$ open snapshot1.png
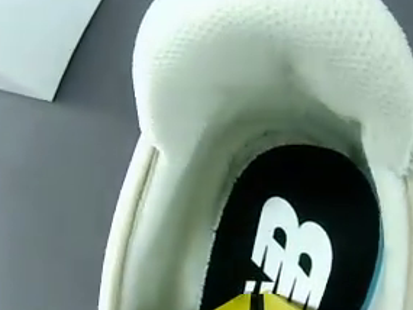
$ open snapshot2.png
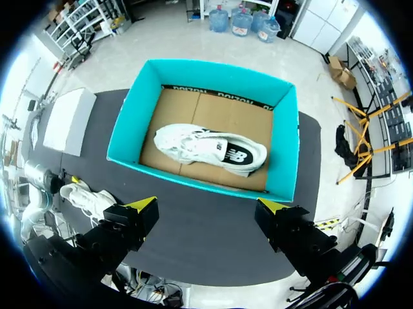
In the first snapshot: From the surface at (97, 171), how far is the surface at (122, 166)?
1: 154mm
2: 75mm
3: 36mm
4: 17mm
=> 4
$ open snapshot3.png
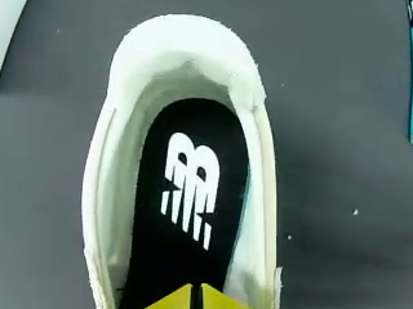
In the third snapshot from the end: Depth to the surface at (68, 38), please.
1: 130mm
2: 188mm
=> 2
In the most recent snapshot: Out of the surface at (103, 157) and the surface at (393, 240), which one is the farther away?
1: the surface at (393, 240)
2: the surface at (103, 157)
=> 1
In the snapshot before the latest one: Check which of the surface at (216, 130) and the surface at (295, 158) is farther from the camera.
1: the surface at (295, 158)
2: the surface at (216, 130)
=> 2
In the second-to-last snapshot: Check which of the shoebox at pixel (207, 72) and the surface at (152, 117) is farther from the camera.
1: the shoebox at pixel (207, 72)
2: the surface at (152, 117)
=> 2
